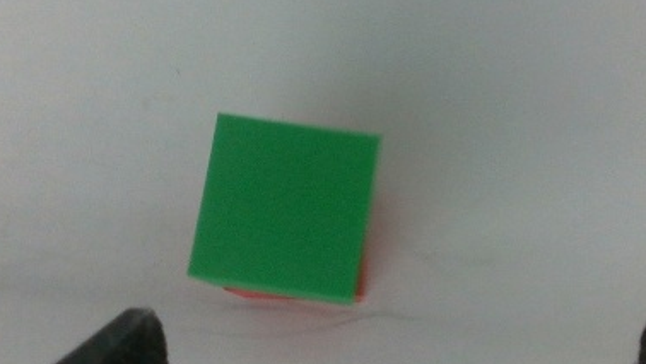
Prompt: what is distance of the green cube seen at (286, 204) to the camera
Report lengths in centimetres. Reply in plain English.
Response: It's roughly 24.1 cm from the lens.

Prompt: What is the true 3D distance from pixel (72, 346) to the green cube seen at (286, 204) in centimetres? Reply in plain English.
Response: Approximately 15.2 cm.

Prompt: What is the distance between the camera and pixel (183, 76) in centimetres? Reply in plain English.
Response: Roughly 35.7 cm from the viewpoint.

Prompt: Quick one: depth of pixel (17, 296) in centimetres? Reply in plain English.
Response: Somewhere near 34.5 cm.

